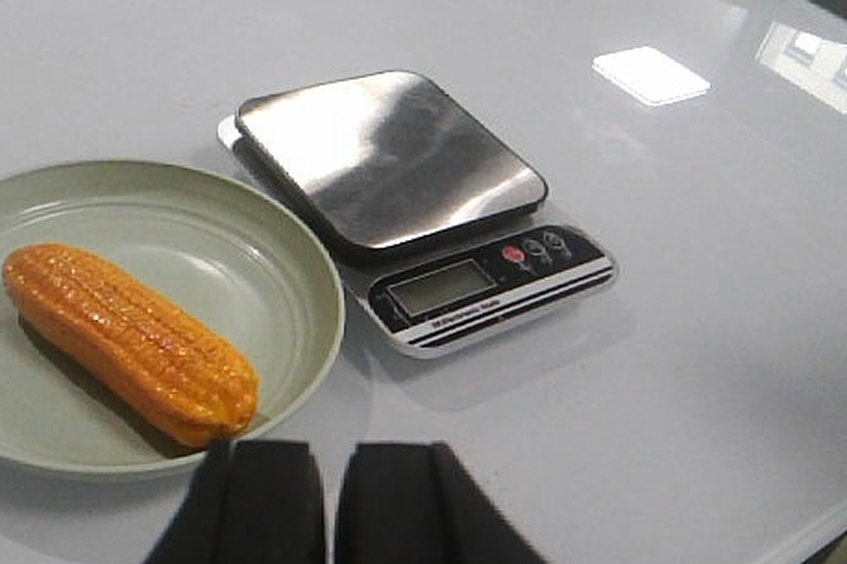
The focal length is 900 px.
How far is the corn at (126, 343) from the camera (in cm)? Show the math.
True size: about 4.3 cm
Edge pixels: (100, 379), (162, 294)
Size in pixels = sqrt((162 - 100)^2 + (379 - 294)^2) = 105 px
Distance from the camera = focal length * true size / size in pixels = 900 * 4.3 / 105 = 36.9 cm
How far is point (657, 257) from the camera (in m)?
0.529
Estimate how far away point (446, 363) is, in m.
0.441
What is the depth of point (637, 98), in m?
0.665
